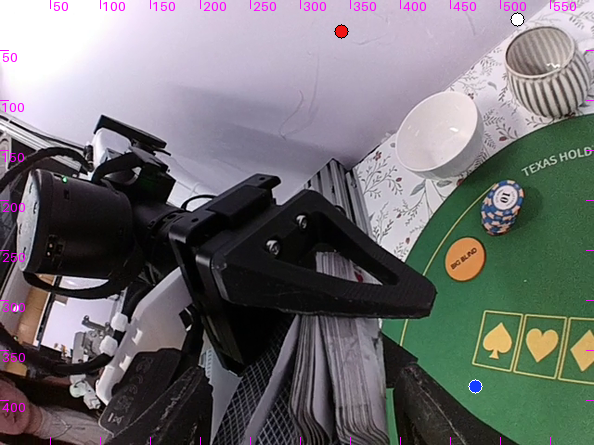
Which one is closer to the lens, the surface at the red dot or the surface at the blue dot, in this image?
the surface at the blue dot
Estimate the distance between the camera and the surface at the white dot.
37.3 cm
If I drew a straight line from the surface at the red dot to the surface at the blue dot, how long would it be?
50.3 cm
